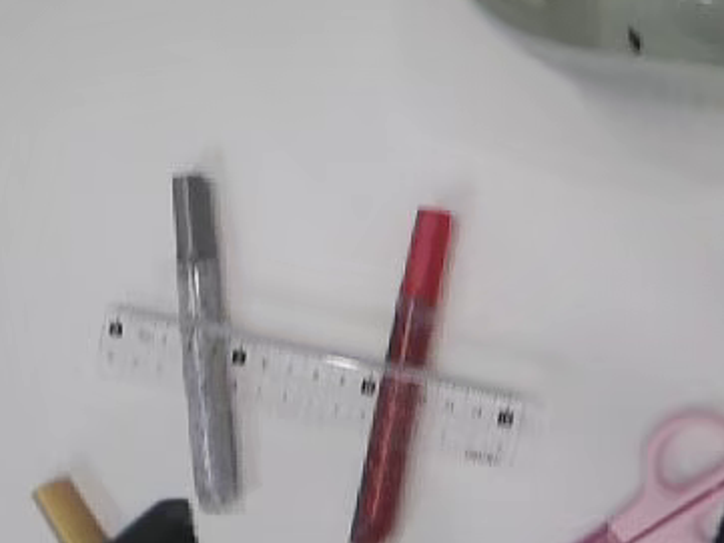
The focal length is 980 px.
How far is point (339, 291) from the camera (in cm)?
36.3
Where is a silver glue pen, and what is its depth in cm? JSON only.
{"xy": [211, 435], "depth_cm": 36.0}
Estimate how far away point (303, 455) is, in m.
0.366
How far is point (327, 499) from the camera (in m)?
0.363
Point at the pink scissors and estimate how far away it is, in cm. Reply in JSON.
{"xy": [676, 513], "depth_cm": 33.2}
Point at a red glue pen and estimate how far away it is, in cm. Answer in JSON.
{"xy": [430, 239], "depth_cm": 34.3}
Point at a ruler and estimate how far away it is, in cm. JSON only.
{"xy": [305, 383], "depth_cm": 35.1}
